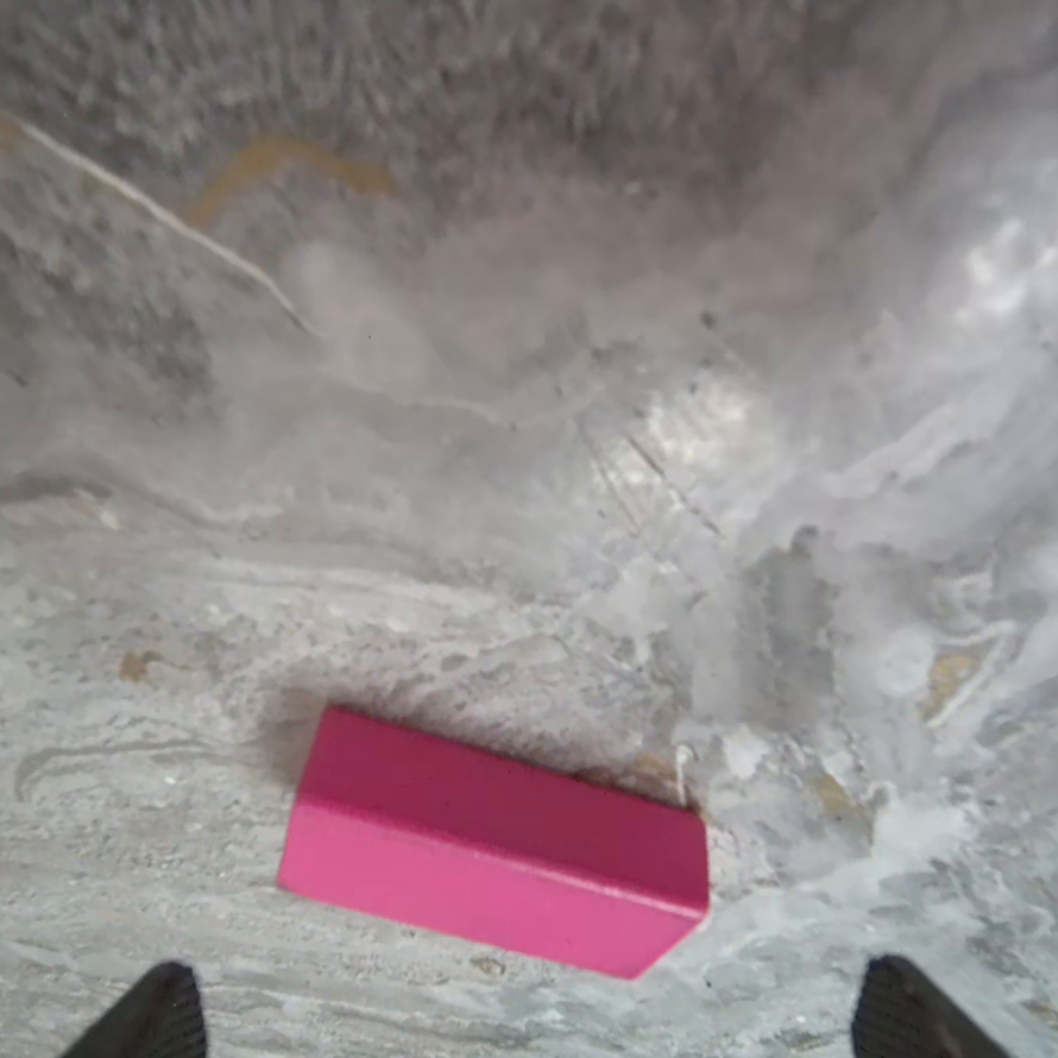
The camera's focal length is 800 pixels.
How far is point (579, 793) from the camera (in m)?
0.116
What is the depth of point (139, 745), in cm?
12.7
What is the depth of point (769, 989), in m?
0.164
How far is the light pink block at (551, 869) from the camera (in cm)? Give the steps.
True span ≈ 5.8 cm
Edges: (299, 796), (706, 914)
Apparent span = sqrt((706 - 299)^2 + (914 - 796)^2) = 424 px
Depth = focal length * true span / apparent span = 800 * 5.8 / 424 = 10.9 cm
